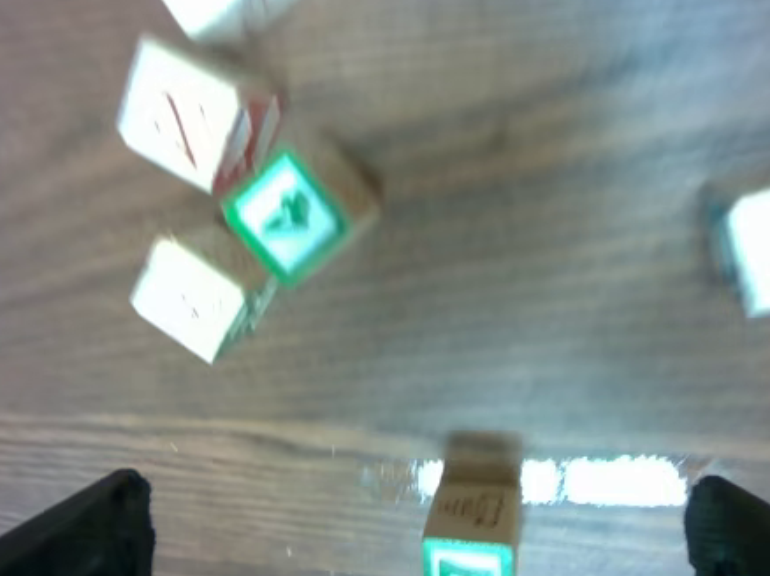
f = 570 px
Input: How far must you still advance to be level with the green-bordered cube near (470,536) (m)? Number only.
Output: 0.063
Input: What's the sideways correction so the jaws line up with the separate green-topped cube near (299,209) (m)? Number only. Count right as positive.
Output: -0.037
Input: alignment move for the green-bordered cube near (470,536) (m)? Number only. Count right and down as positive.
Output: [+0.012, +0.076]
